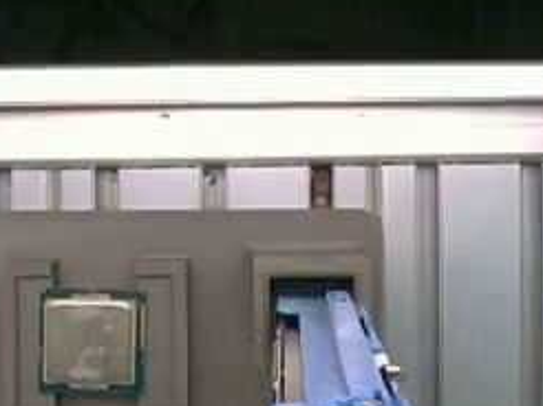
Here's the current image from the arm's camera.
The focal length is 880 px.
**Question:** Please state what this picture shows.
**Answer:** The picture shows a computer processor with a green edge on a grey fixture, beside a blue component that extends from a dark rectangular opening.

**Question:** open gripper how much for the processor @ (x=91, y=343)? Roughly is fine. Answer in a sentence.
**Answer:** From the image, the width of the processor @ (x=91, y=343) is estimated at 0.04 m.

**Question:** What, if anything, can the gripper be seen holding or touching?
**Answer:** No gripper can be clearly identified in this view, so it cannot be determined whether it is holding or touching anything.

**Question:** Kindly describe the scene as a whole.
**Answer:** A grey fixture with raised, angular features rests on a surface of pale metallic slats. A square processor with a silvery top lies on its left side, and a long blue component is situated at a recess on its right side. Bright horizontal rails run behind the fixture, and the area beyond them is dark.

